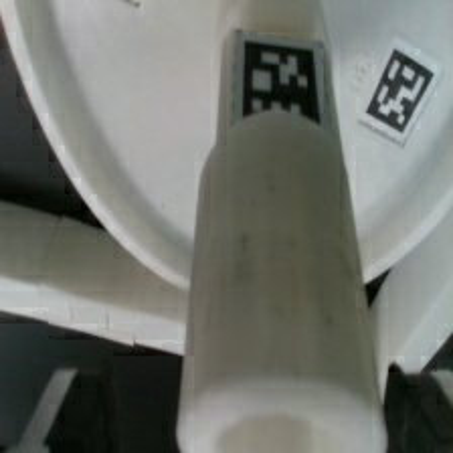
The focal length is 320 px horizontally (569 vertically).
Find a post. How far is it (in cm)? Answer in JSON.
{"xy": [274, 263], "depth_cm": 6.2}
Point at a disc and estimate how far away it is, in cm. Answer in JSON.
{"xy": [142, 122], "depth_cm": 15.5}
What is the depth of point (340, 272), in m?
0.065
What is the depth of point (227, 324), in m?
0.060
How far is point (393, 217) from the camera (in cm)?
16.9
